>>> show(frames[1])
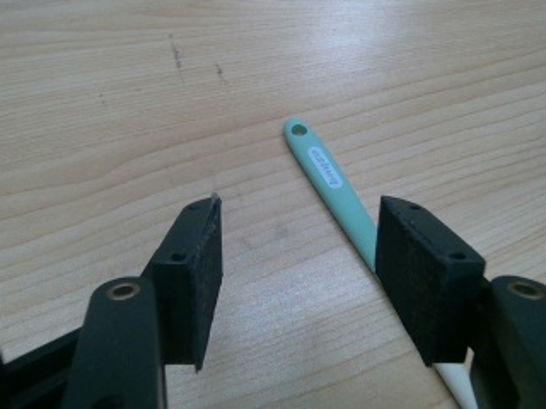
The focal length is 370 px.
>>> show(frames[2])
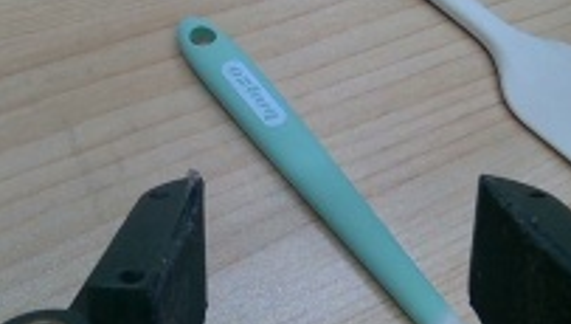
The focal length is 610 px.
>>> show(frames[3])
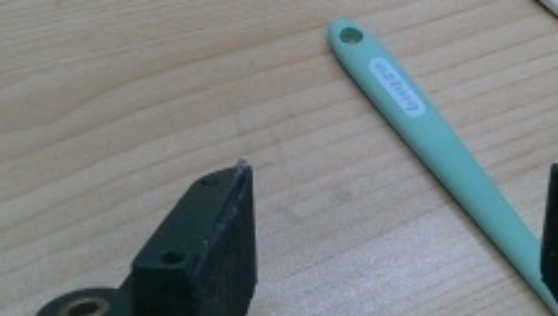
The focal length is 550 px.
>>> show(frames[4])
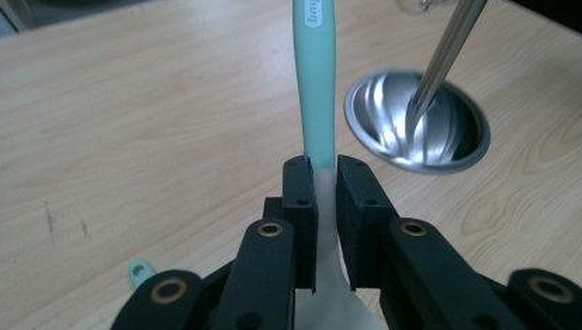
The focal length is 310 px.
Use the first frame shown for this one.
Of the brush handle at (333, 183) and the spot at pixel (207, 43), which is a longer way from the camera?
the spot at pixel (207, 43)
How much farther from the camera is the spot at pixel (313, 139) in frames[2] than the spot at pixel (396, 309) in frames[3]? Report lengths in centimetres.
2.5 cm
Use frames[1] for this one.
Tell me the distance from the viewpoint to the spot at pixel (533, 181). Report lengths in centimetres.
18.5 cm
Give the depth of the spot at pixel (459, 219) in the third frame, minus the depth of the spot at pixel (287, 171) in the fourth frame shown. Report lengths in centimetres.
5.9 cm
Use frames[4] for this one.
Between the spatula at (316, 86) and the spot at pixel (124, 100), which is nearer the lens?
the spatula at (316, 86)
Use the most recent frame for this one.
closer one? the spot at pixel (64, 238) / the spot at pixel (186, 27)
the spot at pixel (64, 238)
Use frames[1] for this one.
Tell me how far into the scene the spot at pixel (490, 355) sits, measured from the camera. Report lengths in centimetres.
6.7 cm
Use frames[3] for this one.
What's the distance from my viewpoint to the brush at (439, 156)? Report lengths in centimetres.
15.6 cm
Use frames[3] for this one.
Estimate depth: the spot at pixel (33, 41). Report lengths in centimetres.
18.3 cm
